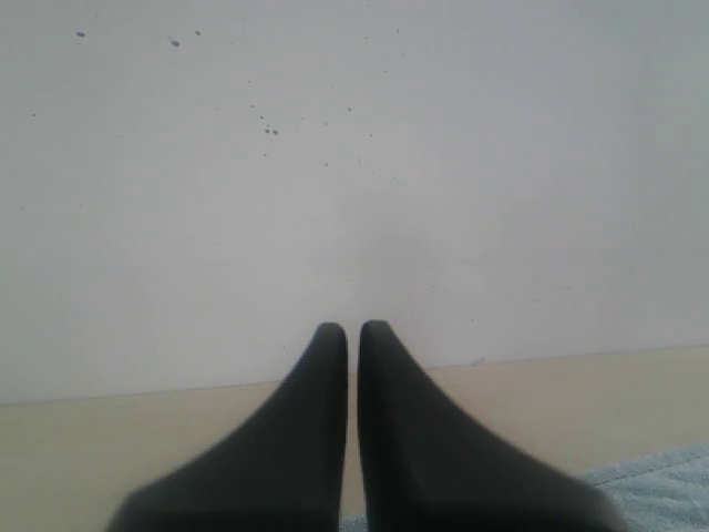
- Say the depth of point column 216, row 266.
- 662 mm.
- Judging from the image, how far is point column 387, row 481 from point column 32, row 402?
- Around 708 mm, point to point.
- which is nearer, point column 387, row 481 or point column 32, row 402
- That's point column 387, row 481.
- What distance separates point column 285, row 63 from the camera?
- 625 mm, roughly.
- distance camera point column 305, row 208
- The depth is 665 mm.
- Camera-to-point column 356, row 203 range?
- It's about 676 mm away.
